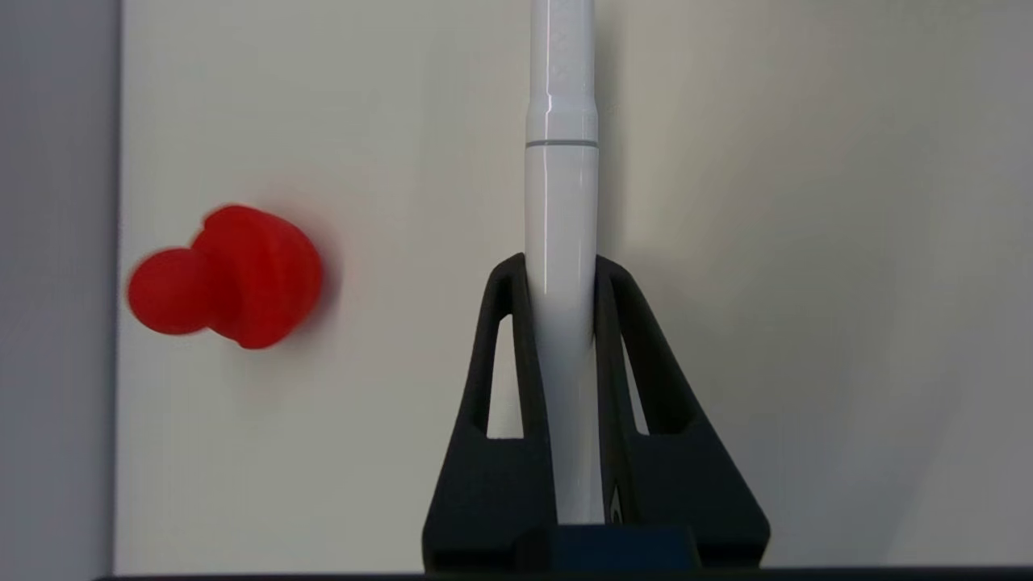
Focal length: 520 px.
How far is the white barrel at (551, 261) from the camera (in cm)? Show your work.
Actual span ≈ 1.6 cm
Edge pixels: (526, 262), (595, 261)
Span in the image = √((595 − 526)² + (262 − 261)²) = 69 px
Depth = focal length × actual span / span in the image = 520 × 1.6 / 69 = 12.1 cm
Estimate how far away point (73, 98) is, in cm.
19.0
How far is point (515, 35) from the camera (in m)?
0.147
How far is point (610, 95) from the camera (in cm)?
14.1
